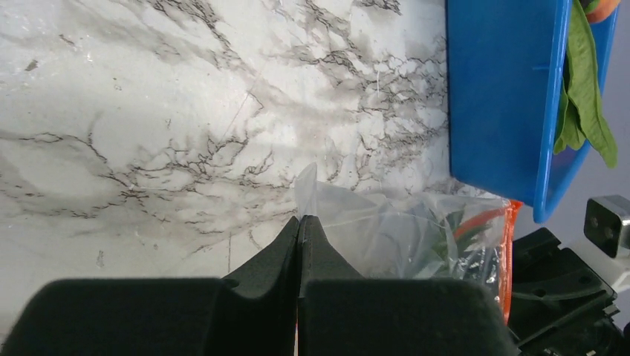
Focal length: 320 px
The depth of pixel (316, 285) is 3 centimetres.
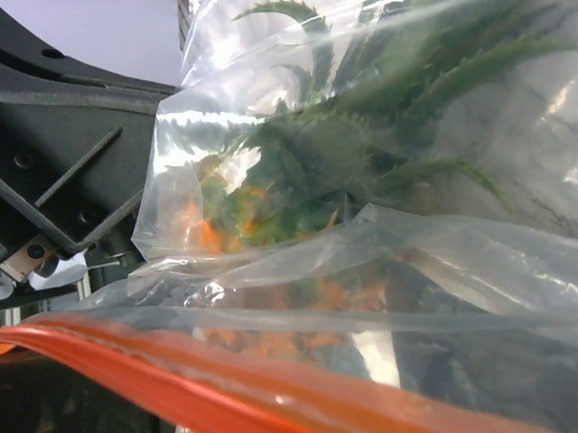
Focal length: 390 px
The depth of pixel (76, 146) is 15 centimetres.
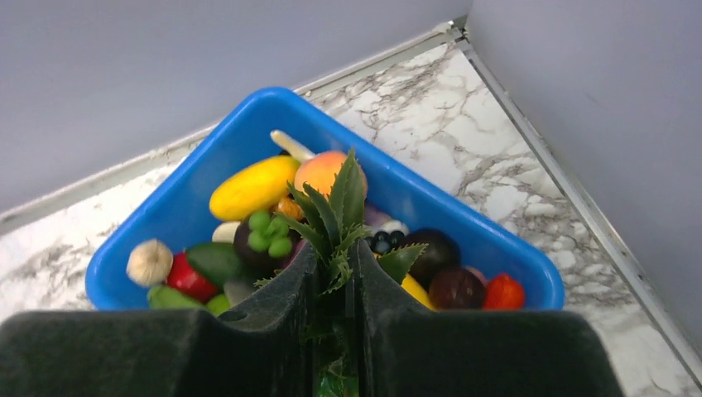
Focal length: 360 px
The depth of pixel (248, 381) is 5 centimetres.
